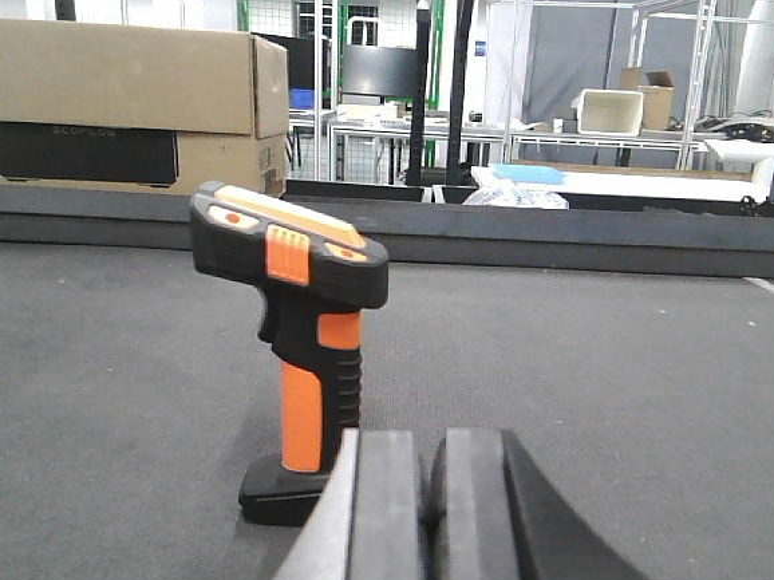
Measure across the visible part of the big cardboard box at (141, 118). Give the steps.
Physical size ≈ 22.0 cm
Opposite edges: (137, 191), (146, 29)
Size in pixels = √((146 - 137)² + (191 - 29)²) = 162 px
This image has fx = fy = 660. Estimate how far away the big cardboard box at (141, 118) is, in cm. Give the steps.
Distance from the camera = focal length × physical size / size in pixels = 660 × 22.0 / 162 = 89.6 cm
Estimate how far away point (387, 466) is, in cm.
10.0
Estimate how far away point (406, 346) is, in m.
0.656
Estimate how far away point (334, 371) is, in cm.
35.8
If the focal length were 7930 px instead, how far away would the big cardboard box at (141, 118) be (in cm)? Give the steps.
Distance from the camera = focal length × physical size / size in pixels = 7930 × 22.0 / 162 = 1076.9 cm
